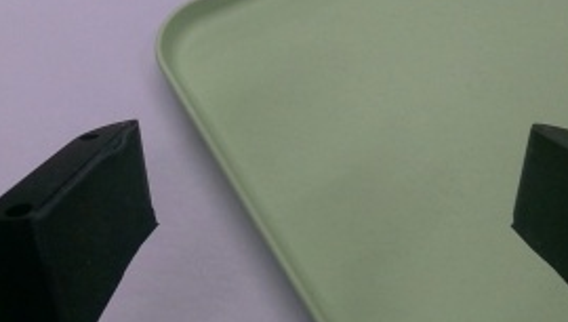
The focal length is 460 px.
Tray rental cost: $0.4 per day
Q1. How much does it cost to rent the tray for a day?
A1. $0.4 per day

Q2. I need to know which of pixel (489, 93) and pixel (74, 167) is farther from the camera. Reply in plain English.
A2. The farther one is pixel (489, 93).

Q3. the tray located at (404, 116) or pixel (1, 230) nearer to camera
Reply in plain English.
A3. Should be pixel (1, 230).

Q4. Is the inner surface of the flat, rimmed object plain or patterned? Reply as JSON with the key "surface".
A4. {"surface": "plain"}

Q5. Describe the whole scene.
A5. A pale green tray with a rounded corner and a low raised rim lies on a light, purplish-white surface. Two black gripper fingers reach in from the left and right edges of the view. The part of the tray that can be seen is empty.

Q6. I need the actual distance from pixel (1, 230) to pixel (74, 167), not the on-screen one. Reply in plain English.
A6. They're about 1.7 centimetres apart.

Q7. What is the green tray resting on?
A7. The green tray is resting on a pale, purplish-white surface.

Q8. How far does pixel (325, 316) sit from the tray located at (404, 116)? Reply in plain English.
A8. Just about 10.2 centimetres.

